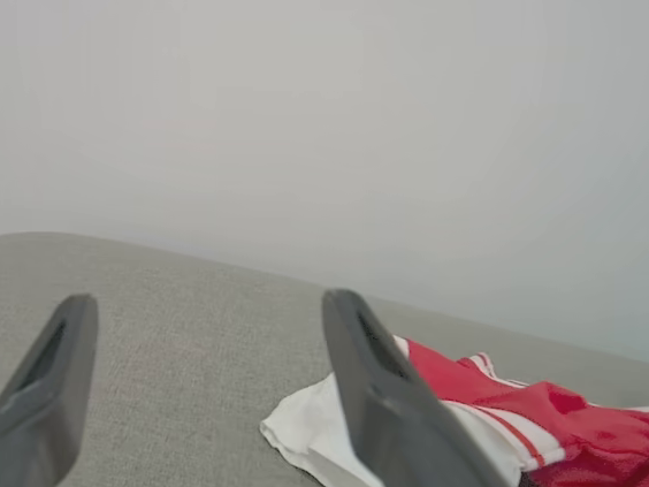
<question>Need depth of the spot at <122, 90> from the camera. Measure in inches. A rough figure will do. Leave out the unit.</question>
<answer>23</answer>
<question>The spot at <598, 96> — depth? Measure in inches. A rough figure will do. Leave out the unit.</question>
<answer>25</answer>
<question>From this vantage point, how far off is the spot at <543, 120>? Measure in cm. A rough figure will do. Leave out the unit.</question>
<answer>64</answer>
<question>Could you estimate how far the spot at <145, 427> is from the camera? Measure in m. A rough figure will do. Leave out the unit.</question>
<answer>0.31</answer>
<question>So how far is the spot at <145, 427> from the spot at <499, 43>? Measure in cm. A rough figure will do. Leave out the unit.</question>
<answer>50</answer>
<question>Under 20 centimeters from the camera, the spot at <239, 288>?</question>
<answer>No</answer>
